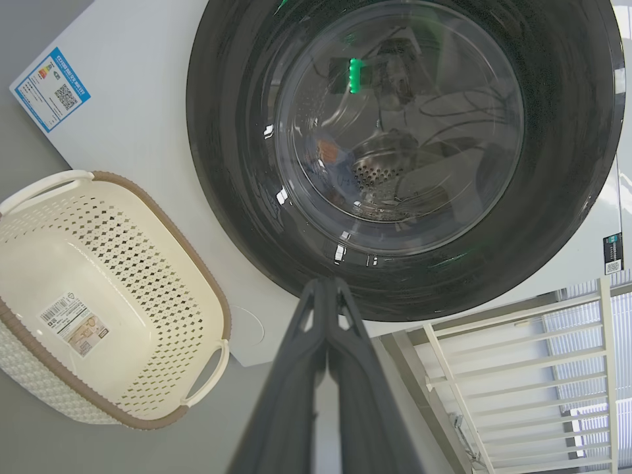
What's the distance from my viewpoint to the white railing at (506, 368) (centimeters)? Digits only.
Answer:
131.9
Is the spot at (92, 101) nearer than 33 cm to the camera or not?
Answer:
no
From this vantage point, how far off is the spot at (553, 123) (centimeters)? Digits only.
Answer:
31.2
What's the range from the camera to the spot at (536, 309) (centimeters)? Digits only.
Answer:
118.8
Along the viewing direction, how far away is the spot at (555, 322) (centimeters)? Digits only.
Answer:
120.5
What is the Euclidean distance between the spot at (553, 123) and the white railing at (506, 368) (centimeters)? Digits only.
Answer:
133.5
